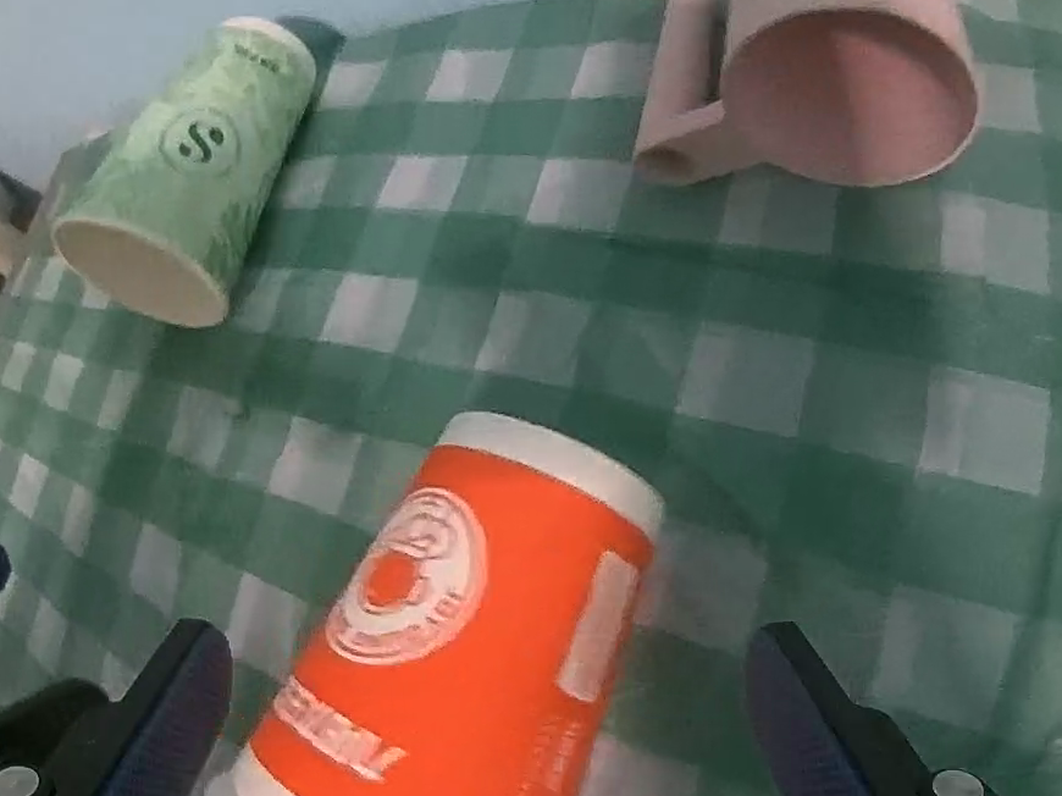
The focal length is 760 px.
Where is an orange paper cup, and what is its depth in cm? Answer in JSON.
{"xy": [411, 772], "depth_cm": 13.4}
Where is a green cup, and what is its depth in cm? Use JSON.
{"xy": [161, 226], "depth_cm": 25.7}
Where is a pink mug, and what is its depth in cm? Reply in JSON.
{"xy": [846, 60], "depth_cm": 19.9}
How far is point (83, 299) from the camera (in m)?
0.389
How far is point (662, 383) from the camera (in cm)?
21.5
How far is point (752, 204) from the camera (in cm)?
21.9
